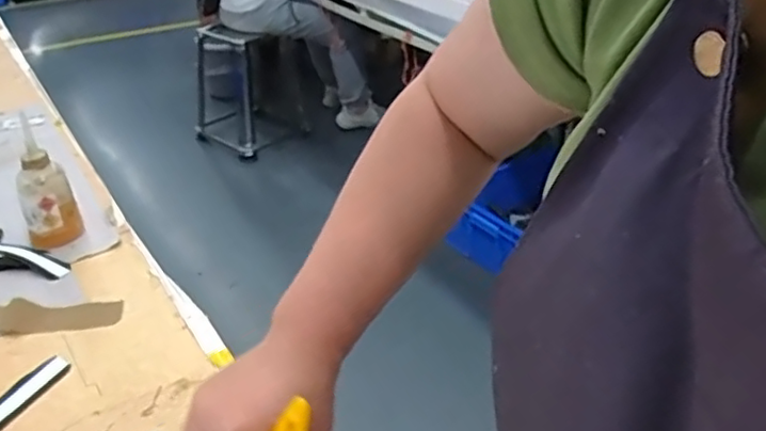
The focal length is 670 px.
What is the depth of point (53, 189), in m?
0.78
